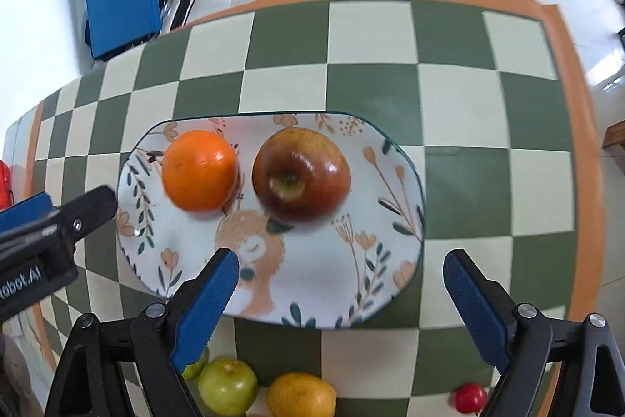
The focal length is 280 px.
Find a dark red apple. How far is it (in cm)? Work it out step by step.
Position in the image: (302, 174)
Opposite edges: (266, 140), (333, 211)
Apparent size = √((333 − 266)² + (211 − 140)²) = 98 px
Real size ≈ 6.1 cm
Depth = focal length × real size / apparent size = 280 × 6.1 / 98 = 17.4 cm
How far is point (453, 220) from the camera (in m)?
0.213
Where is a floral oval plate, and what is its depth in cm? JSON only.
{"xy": [387, 221], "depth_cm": 20.6}
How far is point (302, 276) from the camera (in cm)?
21.0
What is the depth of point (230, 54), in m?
0.254
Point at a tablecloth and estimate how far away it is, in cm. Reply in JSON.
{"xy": [460, 102], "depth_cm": 22.5}
